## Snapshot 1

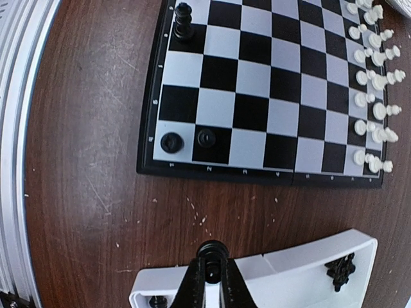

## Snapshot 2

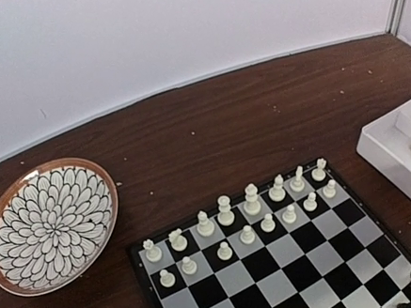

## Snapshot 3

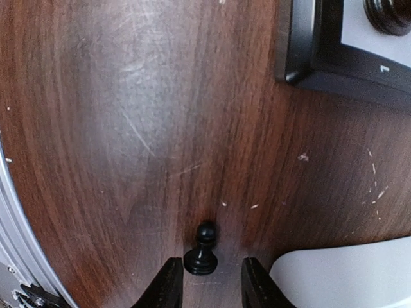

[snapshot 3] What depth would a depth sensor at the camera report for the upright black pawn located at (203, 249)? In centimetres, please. 9.3 cm from the camera.
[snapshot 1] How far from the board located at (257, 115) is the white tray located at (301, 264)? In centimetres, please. Roughly 14.8 cm in a straight line.
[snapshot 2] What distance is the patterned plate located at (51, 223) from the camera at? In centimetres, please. Roughly 39.3 cm from the viewpoint.
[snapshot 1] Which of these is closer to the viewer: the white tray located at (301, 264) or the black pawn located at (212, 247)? The black pawn is nearer the lens.
